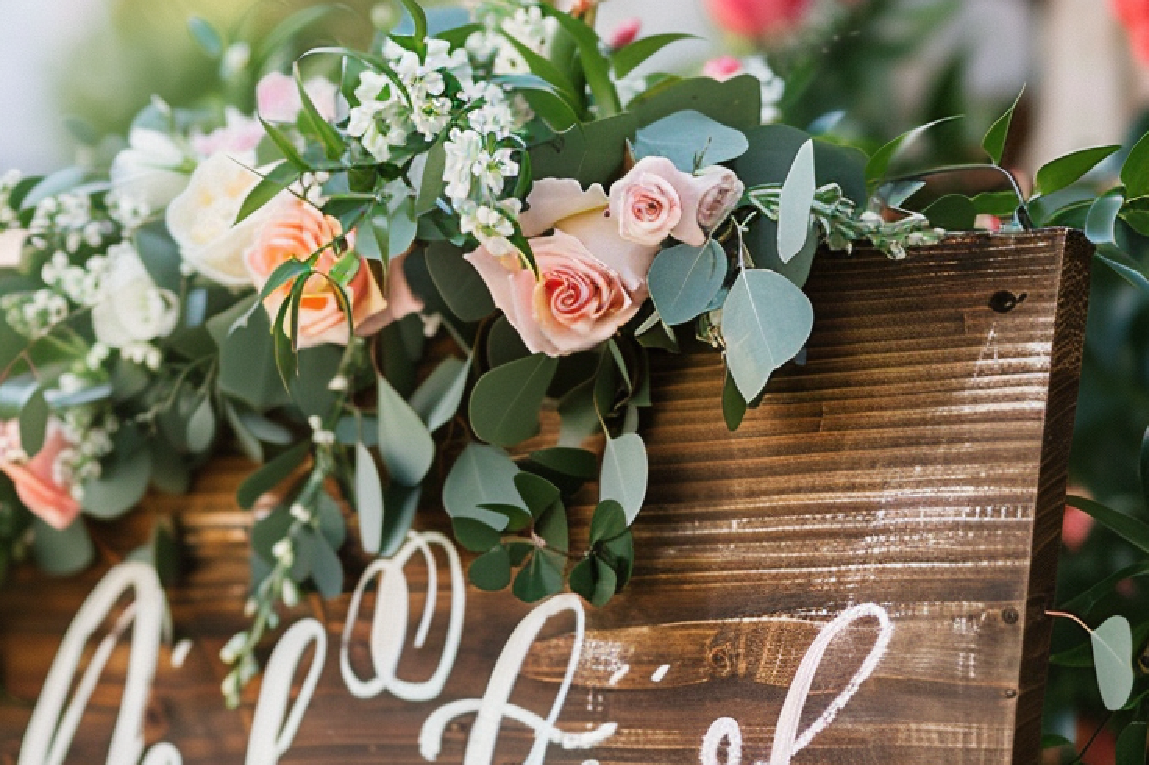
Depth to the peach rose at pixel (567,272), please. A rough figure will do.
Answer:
approx. 114 centimeters
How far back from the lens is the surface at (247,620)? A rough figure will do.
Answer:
approx. 127 centimeters
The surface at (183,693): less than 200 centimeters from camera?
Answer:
yes
